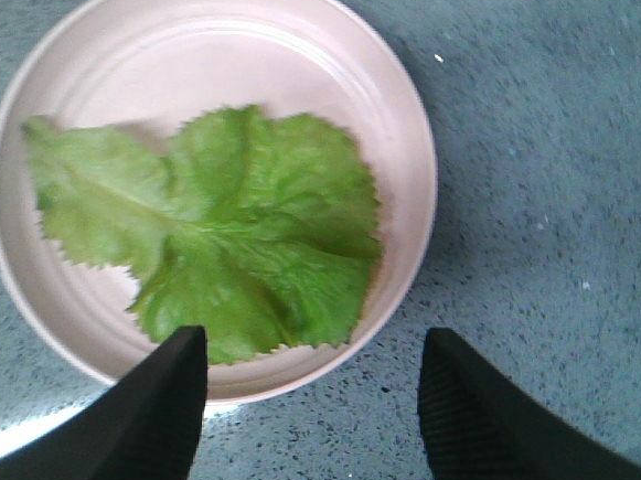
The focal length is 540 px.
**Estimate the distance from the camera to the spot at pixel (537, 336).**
27.1 cm

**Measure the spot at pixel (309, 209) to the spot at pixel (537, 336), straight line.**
12.9 cm

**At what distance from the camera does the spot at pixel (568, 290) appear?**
27.3 cm

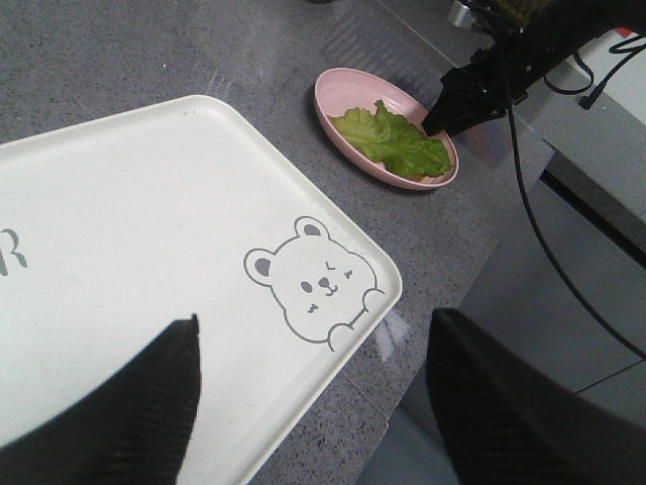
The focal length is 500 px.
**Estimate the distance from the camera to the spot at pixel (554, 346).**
103.1 cm

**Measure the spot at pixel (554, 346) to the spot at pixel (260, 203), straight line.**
85.2 cm

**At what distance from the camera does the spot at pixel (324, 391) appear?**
34.8 cm

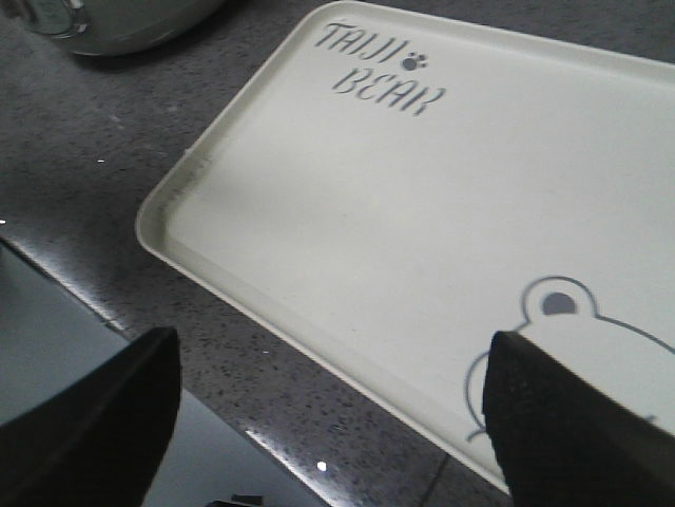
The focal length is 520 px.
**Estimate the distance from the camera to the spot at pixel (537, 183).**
31.1 cm

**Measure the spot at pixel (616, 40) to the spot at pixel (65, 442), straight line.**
40.1 cm

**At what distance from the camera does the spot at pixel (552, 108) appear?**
33.7 cm

